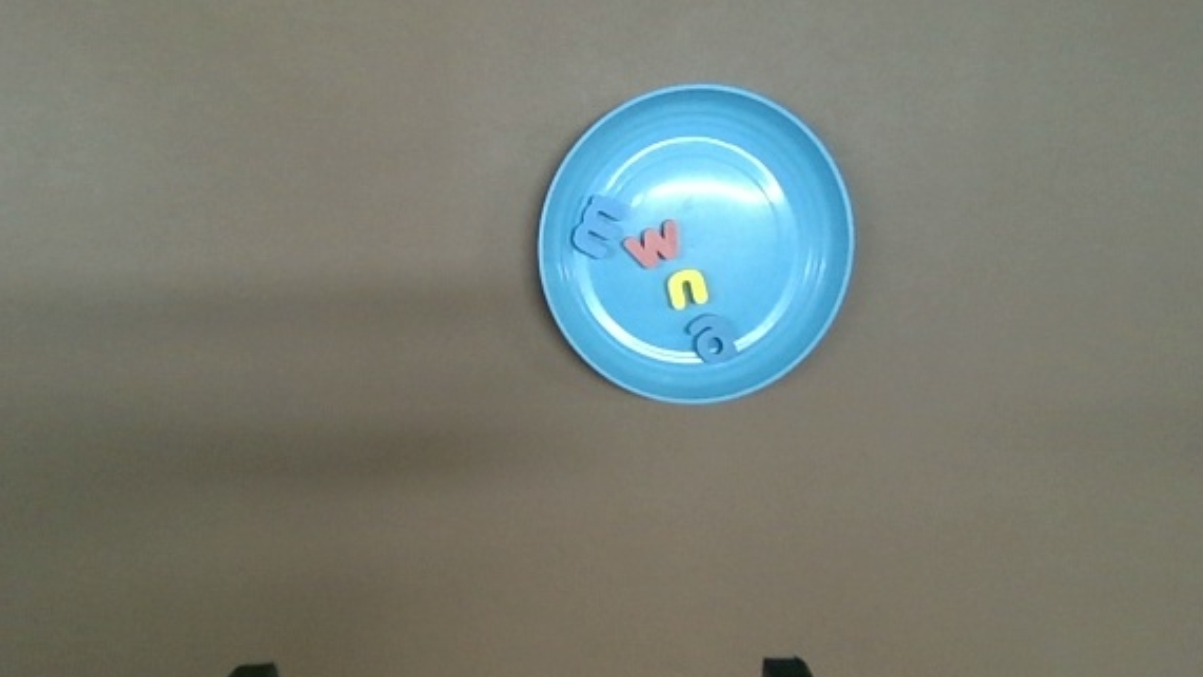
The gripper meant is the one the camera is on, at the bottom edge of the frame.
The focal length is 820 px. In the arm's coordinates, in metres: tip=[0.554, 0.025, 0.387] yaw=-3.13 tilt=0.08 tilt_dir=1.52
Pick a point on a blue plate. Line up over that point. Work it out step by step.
Blue plate: at (696, 222)
Spot straight below the gripper: (557, 349)
Error right in the image ≈ 0.091 m
Error up in the image ≈ 0.082 m
Image right, in the arm's axes = (cos(yaw), sin(yaw)) = (cos(-3.13), sin(-3.13)) = (-1.000, -0.012)
Image up, in the arm's axes = (-sin(yaw), cos(yaw)) = (0.012, -1.000)
Move = error right * image right + error up * image up = 0.091 * (-1.000, -0.012) + 0.082 * (0.012, -1.000) = (-0.090, -0.083) m
New position = tip + move = (0.554, 0.025) + (-0.090, -0.083) = (0.464, -0.058) m
Distance to move = sqrt((-0.090)^2 + (-0.083)^2) = 0.122 m
Lined up before moving (within 0.02 m)? 0.122 >= 0.02, so no
